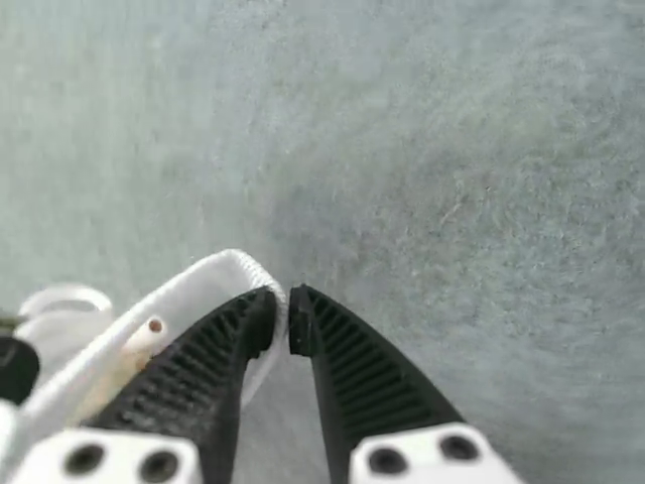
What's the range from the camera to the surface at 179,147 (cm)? Roughly 29.4 cm.
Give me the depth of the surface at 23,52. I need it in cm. Roughly 30.6 cm.
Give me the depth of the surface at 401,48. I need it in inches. Roughly 11.2 in.
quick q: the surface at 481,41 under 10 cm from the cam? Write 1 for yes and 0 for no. 0
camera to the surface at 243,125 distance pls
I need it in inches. Roughly 11.5 in.
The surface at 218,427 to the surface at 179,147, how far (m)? Roughly 0.240 m.
